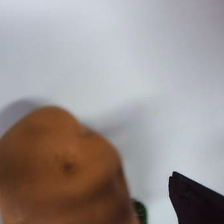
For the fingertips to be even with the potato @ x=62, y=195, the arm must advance 0.6 cm.
